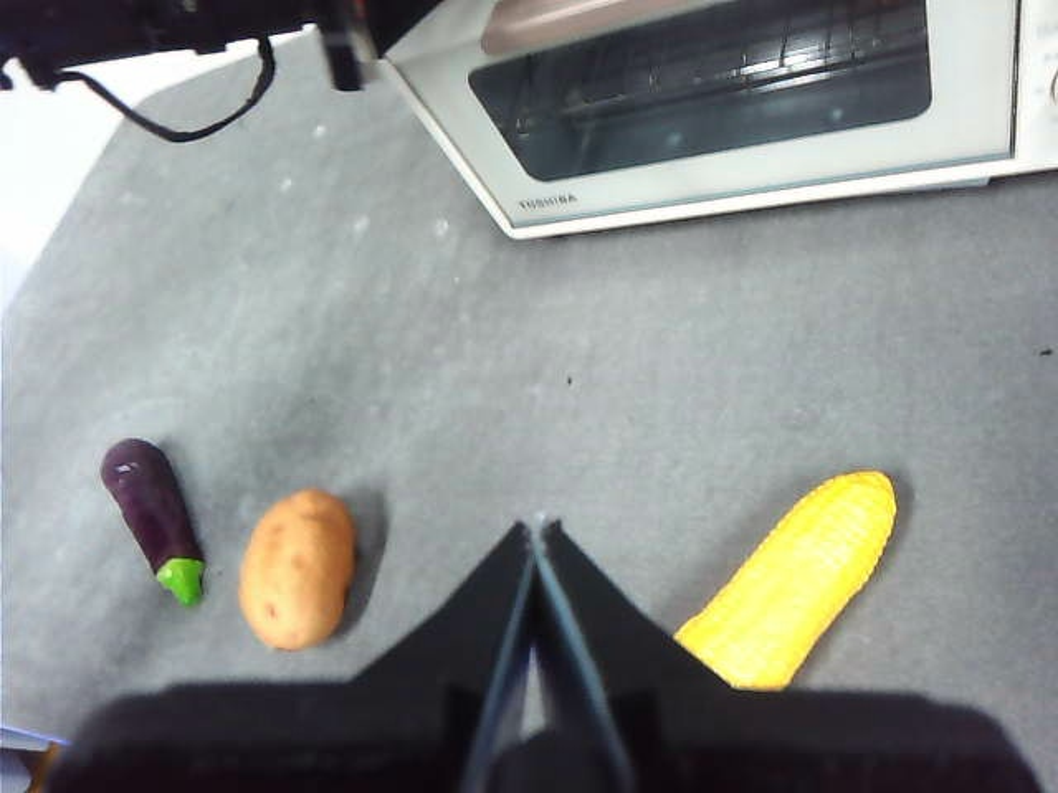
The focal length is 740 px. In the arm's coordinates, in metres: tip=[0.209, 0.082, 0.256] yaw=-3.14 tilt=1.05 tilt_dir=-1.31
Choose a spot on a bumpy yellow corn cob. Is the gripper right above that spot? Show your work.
Bumpy yellow corn cob: pixel (794, 579)
Where the gripper would land: (773, 766)
Error right in the image ~ 0.027 m
Error up in the image ~ 0.061 m
Image right, in the arm's axes = (cos(yaw), sin(yaw)) = (cos(-3.14), sin(-3.14)) = (-1.000, -0.002)
Image up, in the arm's axes = (-sin(yaw), cos(yaw)) = (0.002, -1.000)
Move = error right * image right + error up * image up = 0.027 * (-1.000, -0.002) + 0.061 * (0.002, -1.000) = (-0.027, -0.061) m
Goal = tip + move = (0.209, 0.082) + (-0.027, -0.061) = (0.182, 0.021) m
Distance to move = sqrt((-0.027)**2 + (-0.061)**2) = 0.067 m
Lined up (within 0.02 m)? 0.067 >= 0.02, so no
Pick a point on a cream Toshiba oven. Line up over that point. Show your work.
Cream Toshiba oven: pixel (728, 99)
Where the gripper would land: (773, 766)
Error right in the image ~ 0.046 m (measured in the arm's xy plane; from this camera angle, the point appears left of the landing spot)
Error up in the image ~ 0.285 m
Image right, in the arm's axes = (cos(yaw), sin(yaw)) = (cos(-3.14), sin(-3.14)) = (-1.000, -0.002)
Image up, in the arm's axes = (-sin(yaw), cos(yaw)) = (0.002, -1.000)
Move = error right * image right + error up * image up = 0.046 * (-1.000, -0.002) + 0.285 * (0.002, -1.000) = (-0.045, -0.285) m
Goal = tip + move = (0.209, 0.082) + (-0.045, -0.285) = (0.164, -0.203) m
Distance to move = sqrt((-0.045)**2 + (-0.285)**2) = 0.289 m
Lined up before moving (within 0.02 m)? 0.289 >= 0.02, so no
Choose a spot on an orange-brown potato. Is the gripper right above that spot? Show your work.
Orange-brown potato: pixel (300, 567)
Where the gripper would land: (773, 766)
Error right in the image ~ -0.235 m
Error up in the image ~ 0.108 m
Image right, in the arm's axes = (cos(yaw), sin(yaw)) = (cos(-3.14), sin(-3.14)) = (-1.000, -0.002)
Image up, in the arm's axes = (-sin(yaw), cos(yaw)) = (0.002, -1.000)
Move = error right * image right + error up * image up = -0.235 * (-1.000, -0.002) + 0.108 * (0.002, -1.000) = (0.235, -0.108) m
Goal = tip + move = (0.209, 0.082) + (0.235, -0.108) = (0.444, -0.026) m
Distance to move = sqrt(0.235**2 + (-0.108)**2) = 0.259 m
Lined up (within 0.02 m)? 0.259 >= 0.02, so no
